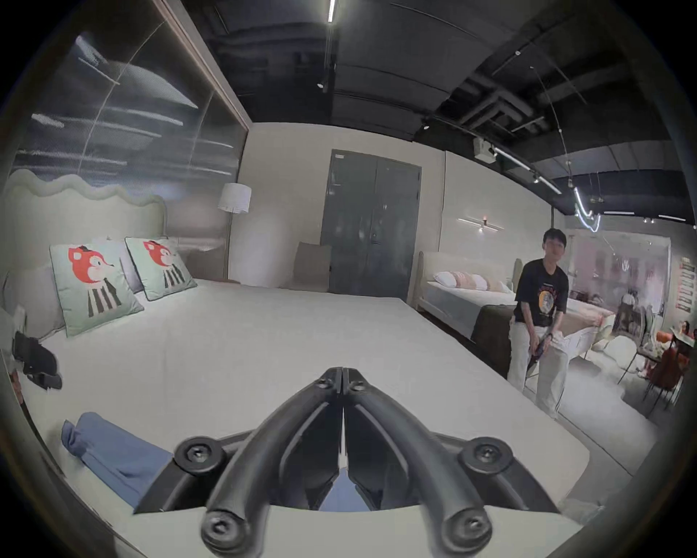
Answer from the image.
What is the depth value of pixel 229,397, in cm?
34.6
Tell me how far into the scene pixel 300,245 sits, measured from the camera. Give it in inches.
82.8
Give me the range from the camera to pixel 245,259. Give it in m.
2.791
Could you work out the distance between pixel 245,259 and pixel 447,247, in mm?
3169
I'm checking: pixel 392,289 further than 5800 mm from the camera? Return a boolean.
False
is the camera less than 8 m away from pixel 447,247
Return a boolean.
True
